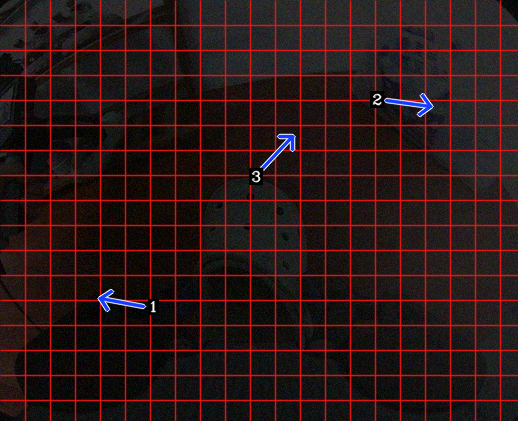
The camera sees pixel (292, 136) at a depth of 0.425 m.
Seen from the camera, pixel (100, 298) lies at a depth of 0.074 m.
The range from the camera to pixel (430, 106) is 0.267 m.
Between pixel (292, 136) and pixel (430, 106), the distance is 0.259 m.
